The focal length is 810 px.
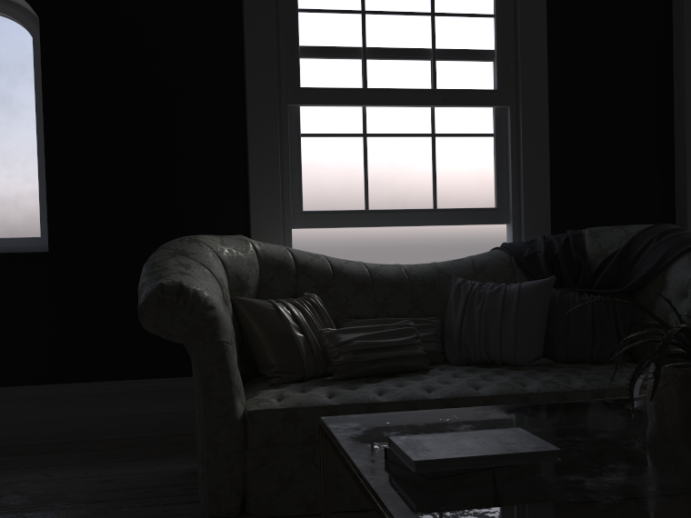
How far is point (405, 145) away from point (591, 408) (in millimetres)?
2898

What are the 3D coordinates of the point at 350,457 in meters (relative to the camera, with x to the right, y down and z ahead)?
(0.01, 0.45, 1.80)

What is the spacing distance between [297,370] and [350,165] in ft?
5.41

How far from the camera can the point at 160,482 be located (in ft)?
12.1

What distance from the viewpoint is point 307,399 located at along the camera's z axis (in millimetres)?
3256

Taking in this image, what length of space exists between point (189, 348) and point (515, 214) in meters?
2.56

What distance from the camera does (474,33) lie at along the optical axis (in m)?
4.94

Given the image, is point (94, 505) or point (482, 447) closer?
point (482, 447)

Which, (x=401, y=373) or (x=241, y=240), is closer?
(x=401, y=373)

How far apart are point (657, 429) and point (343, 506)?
5.55 feet

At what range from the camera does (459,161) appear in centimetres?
498

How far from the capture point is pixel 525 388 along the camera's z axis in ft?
11.2

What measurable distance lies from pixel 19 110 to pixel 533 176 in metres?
3.13

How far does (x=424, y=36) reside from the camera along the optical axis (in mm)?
4884

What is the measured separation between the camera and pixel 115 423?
15.1ft

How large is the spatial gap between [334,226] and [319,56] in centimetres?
100

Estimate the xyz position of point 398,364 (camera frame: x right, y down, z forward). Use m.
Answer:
(0.25, 0.49, 3.73)

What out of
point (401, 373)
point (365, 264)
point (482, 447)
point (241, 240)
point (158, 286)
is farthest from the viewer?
point (365, 264)

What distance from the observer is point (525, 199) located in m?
4.94

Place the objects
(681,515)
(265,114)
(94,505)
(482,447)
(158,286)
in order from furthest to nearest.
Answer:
1. (265,114)
2. (94,505)
3. (158,286)
4. (482,447)
5. (681,515)

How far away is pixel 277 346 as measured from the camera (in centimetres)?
365

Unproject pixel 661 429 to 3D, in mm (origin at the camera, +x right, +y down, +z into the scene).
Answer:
(691, 373, 1744)

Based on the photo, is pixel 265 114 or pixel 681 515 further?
pixel 265 114
